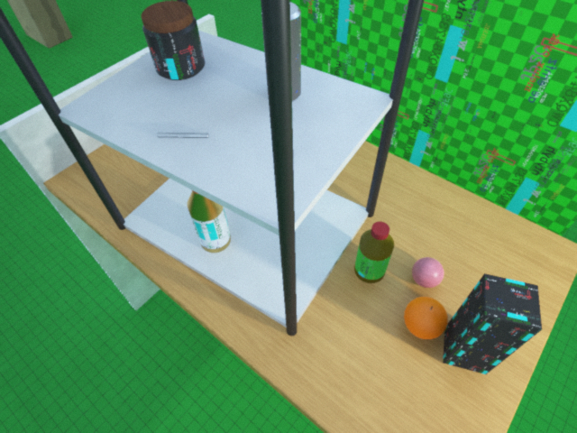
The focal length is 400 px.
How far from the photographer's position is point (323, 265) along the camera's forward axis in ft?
2.531

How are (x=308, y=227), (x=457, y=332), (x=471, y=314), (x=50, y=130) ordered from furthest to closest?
1. (x=50, y=130)
2. (x=308, y=227)
3. (x=457, y=332)
4. (x=471, y=314)

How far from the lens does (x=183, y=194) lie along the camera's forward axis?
0.893 metres

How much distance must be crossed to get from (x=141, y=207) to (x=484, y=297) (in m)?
0.690

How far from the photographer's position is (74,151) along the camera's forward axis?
0.673 m

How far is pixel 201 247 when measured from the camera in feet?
2.639

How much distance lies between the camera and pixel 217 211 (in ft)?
2.332

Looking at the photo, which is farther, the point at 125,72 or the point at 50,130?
the point at 50,130

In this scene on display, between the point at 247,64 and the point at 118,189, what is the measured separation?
1.472 ft

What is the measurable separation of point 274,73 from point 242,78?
0.401 metres

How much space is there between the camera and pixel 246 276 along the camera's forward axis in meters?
0.761

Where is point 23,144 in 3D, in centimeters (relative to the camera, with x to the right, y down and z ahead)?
(-57.7, -15.6, 86.6)

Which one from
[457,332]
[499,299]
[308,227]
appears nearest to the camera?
[499,299]

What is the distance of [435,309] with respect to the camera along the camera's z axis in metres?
0.656

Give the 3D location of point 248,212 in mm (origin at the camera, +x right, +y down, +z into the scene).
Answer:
(-50, -5, 490)

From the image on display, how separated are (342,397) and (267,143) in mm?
417

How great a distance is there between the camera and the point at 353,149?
0.556m

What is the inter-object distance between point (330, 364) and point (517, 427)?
935 millimetres

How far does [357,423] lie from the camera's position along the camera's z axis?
0.614 metres

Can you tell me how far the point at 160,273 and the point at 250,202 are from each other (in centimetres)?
37.6

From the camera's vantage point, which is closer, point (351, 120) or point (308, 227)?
point (351, 120)

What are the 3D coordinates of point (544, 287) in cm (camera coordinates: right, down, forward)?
(48.2, 13.3, 74.7)
